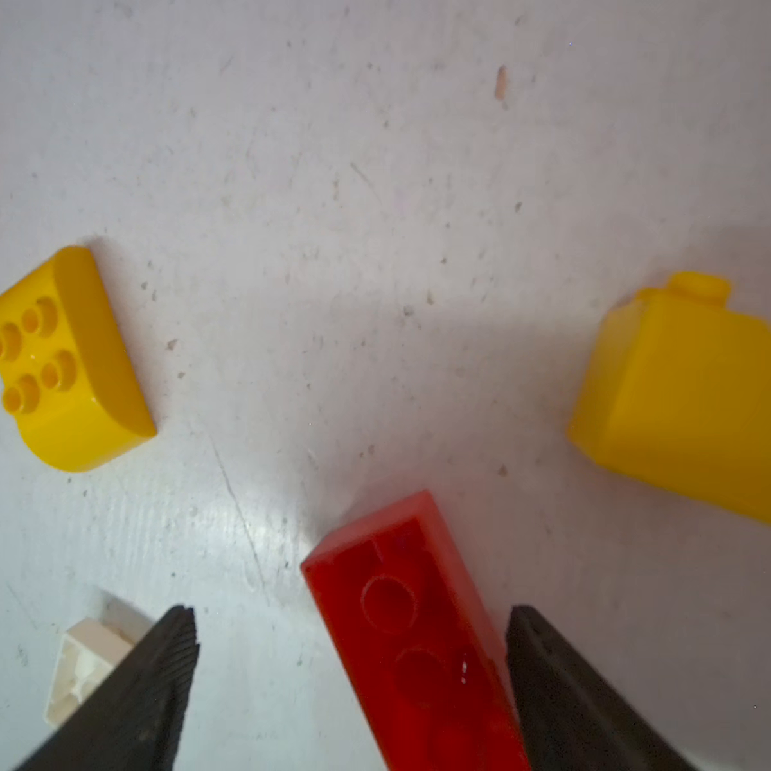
I want to know the distance between the gripper fingertips and the yellow sloped brick at (x=700, y=407). Give it in inches. Answer in a sentence.
From the end effector fingertips to the yellow sloped brick at (x=700, y=407) it is 3.1 inches.
What's the range from the camera to the long red brick at (x=414, y=635)? Give it in inches. Answer in a sentence.
Looking through the camera, the long red brick at (x=414, y=635) is about 3.8 inches away.
How far must the end effector travel sideways and vertically to aim directly at the long red brick at (x=414, y=635)? Give it in inches. Answer in a sentence.
The end effector points straight at the long red brick at (x=414, y=635) after shifting 0.6 inches to the right and 0.1 inches down.
